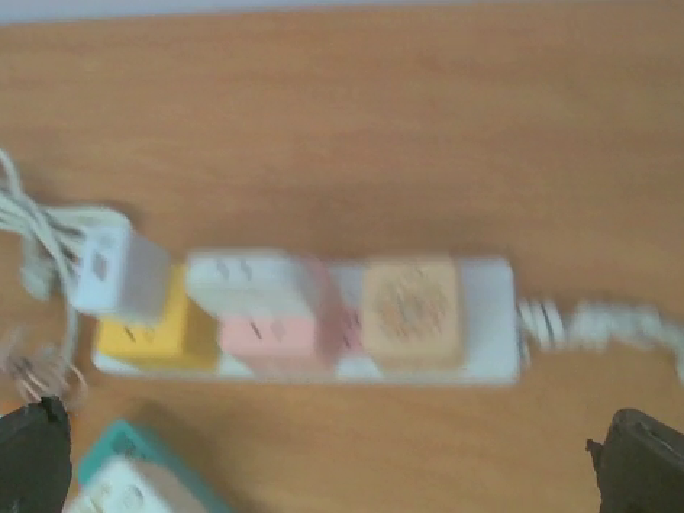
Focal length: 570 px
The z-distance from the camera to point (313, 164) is 48 cm.
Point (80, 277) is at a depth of 31 cm.
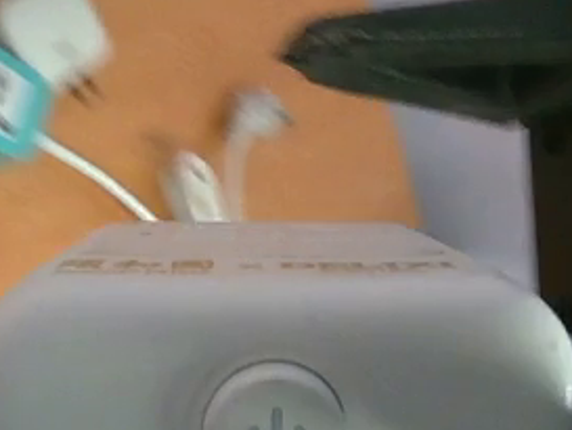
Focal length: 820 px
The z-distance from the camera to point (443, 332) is 7 cm.
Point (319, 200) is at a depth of 67 cm.
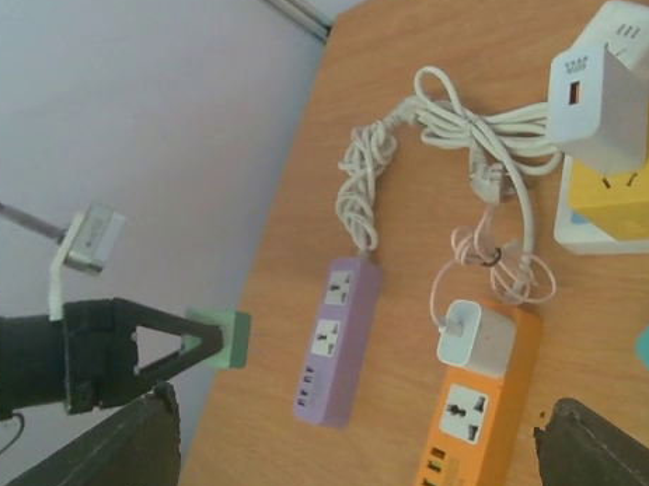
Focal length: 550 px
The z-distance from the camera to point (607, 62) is 25 cm.
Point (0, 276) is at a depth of 64 cm.
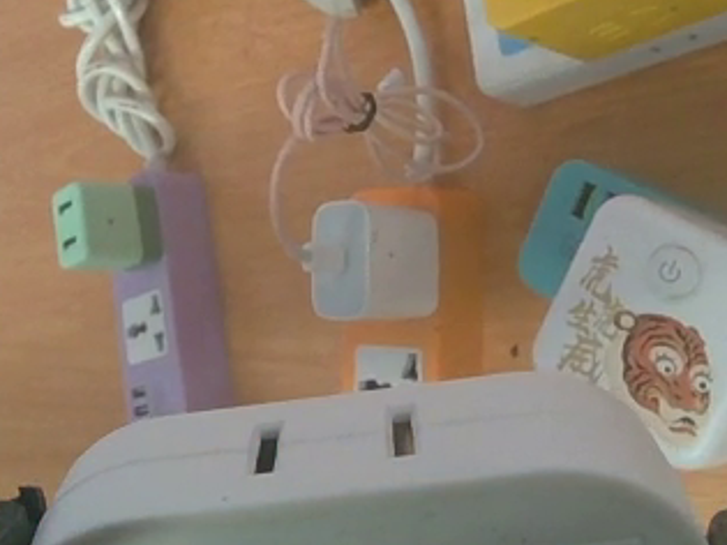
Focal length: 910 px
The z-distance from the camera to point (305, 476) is 8 cm.
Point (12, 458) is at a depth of 62 cm.
